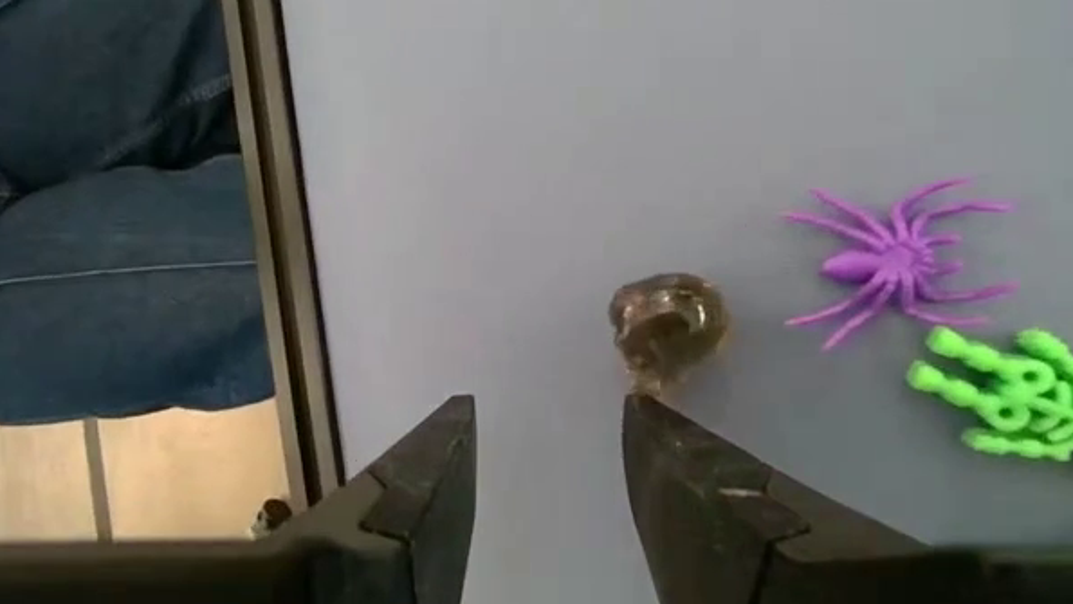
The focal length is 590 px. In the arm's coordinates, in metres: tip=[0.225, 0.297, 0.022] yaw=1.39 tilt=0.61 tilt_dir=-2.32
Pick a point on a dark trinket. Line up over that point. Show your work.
Dark trinket: at (668, 325)
Where the gripper would land: (591, 409)
Gap right in the image ≈ 0.020 m
Gap up in the image ≈ 0.020 m
Image right, in the arm's axes = (cos(yaw), sin(yaw)) = (cos(1.39), sin(1.39)) = (0.180, 0.984)
Image up, in the arm's axes = (-sin(yaw), cos(yaw)) = (-0.984, 0.180)
Move = gap right * image right + gap up * image up = 0.020 * (0.180, 0.984) + 0.020 * (-0.984, 0.180) = (-0.016, 0.023) m
Target = tip + move = (0.225, 0.297) + (-0.016, 0.023) = (0.209, 0.320) m
Distance to move = sqrt((-0.016)^2 + 0.023^2) = 0.028 m
Lined up already (within 0.02 m)? 0.028 >= 0.02, so no
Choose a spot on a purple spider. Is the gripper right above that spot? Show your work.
Purple spider: at (891, 265)
Where the gripper would land: (591, 409)
Gap right in the image ≈ 0.053 m
Gap up in the image ≈ 0.030 m
Image right, in the arm's axes = (cos(yaw), sin(yaw)) = (cos(1.39), sin(1.39)) = (0.180, 0.984)
Image up, in the arm's axes = (-sin(yaw), cos(yaw)) = (-0.984, 0.180)
Move = gap right * image right + gap up * image up = 0.053 * (0.180, 0.984) + 0.030 * (-0.984, 0.180) = (-0.020, 0.058) m
Target = tip + move = (0.225, 0.297) + (-0.020, 0.058) = (0.205, 0.355) m
Distance to move = sqrt((-0.020)^2 + 0.058^2) = 0.061 m
Lined up (within 0.02 m)? 0.061 >= 0.02, so no
